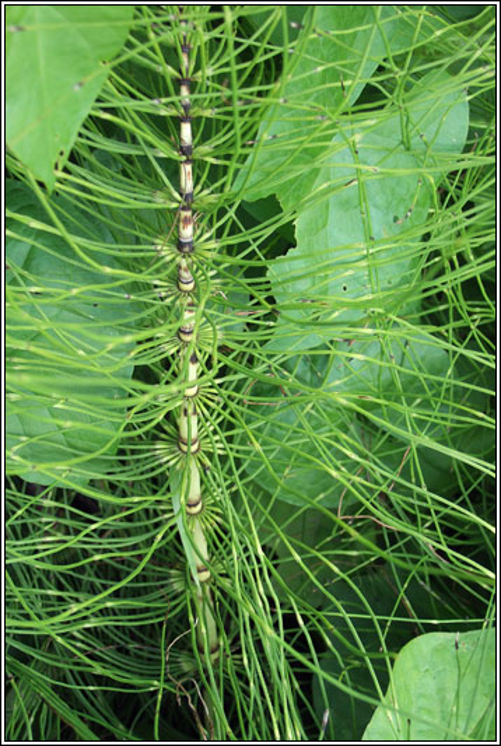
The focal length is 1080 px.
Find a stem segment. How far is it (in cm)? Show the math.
Location: (189, 361)
Endpoints: (184, 20), (200, 647)
Apparent size = sqrt((200 - 184)**2 + (647 - 20)**2) = 627 px
Actual size ~ 45.4 cm
Depth = focal length * actual size / apparent size = 1080 * 45.4 / 627 = 78.2 cm
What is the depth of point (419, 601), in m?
0.954
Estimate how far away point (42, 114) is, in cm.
60.3
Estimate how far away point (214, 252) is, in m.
0.738
